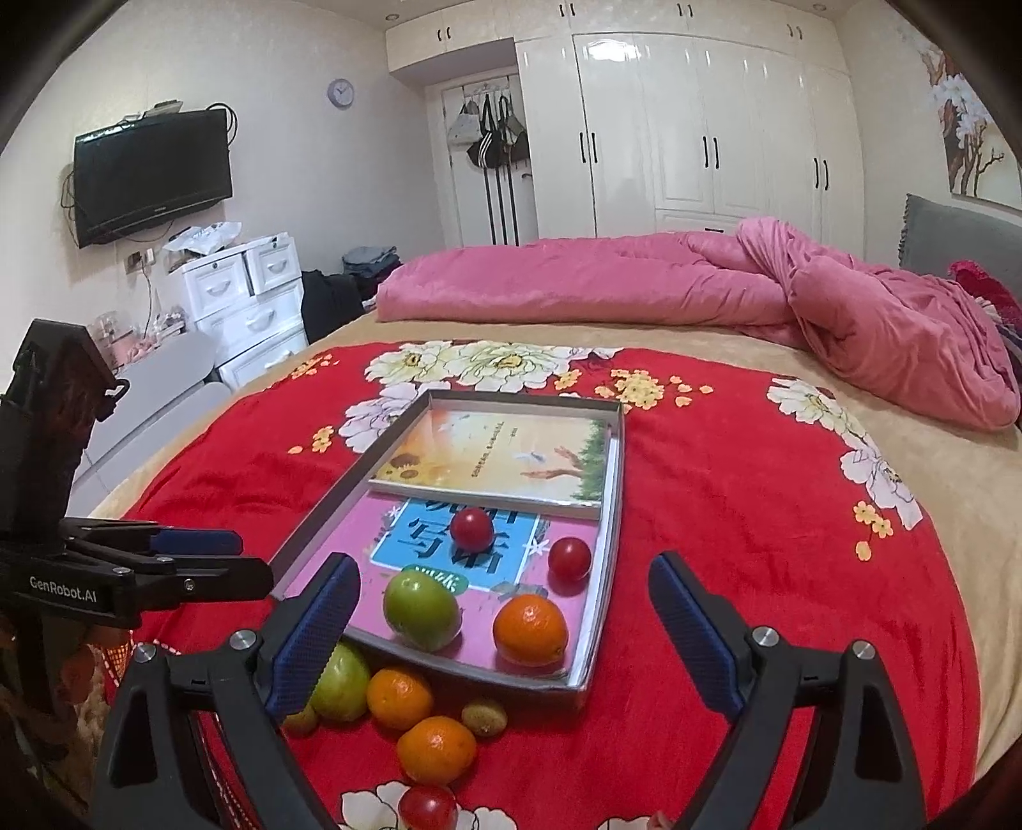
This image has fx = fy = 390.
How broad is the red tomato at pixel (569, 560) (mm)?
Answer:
28
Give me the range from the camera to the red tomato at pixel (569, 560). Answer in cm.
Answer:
23.9
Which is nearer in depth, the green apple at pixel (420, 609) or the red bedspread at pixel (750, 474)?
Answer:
green apple
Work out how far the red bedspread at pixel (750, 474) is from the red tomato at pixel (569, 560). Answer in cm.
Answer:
19.2
